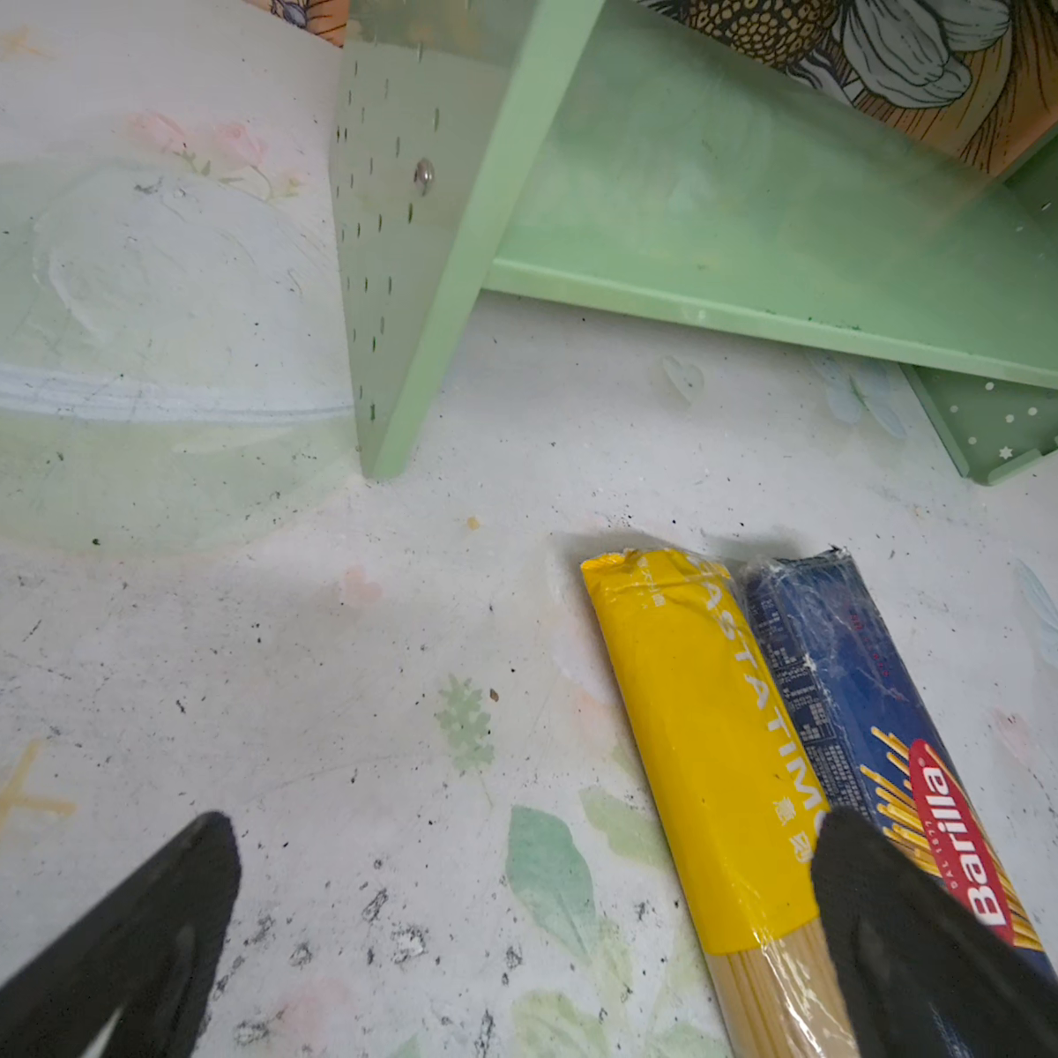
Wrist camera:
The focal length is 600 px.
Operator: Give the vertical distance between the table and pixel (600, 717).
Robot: ~0.0 cm.
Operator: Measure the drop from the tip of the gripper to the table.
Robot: ~13.3 cm.
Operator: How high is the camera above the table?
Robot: ~23.1 cm.
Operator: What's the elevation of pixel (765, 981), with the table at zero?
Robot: ~2.5 cm.
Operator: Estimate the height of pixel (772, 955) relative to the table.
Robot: ~2.9 cm.
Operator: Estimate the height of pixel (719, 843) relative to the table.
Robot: ~2.7 cm.
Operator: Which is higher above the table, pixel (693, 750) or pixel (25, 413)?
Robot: Pixel (693, 750).
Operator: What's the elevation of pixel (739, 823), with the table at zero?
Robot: ~3.0 cm.
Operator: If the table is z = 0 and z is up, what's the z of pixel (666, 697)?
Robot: ~2.6 cm.
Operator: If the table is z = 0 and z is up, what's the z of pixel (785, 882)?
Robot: ~3.3 cm.
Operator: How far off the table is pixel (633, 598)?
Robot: ~2.6 cm.
